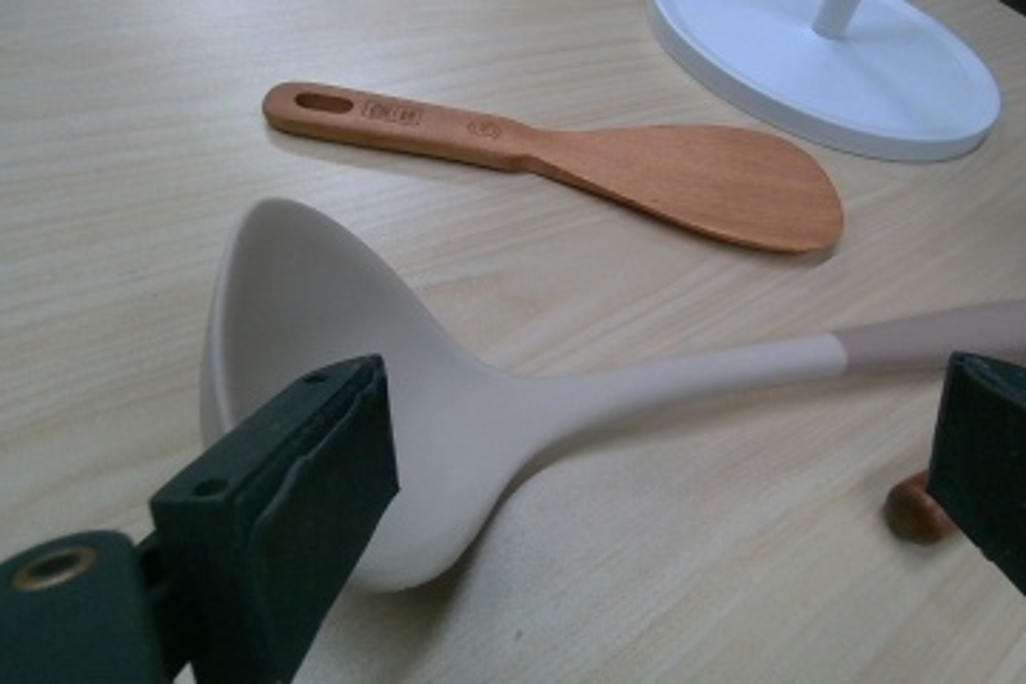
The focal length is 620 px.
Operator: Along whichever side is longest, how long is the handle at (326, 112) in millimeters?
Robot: 96
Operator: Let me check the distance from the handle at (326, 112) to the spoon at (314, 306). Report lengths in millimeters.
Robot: 123
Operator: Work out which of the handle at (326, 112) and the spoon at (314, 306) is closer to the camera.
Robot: spoon
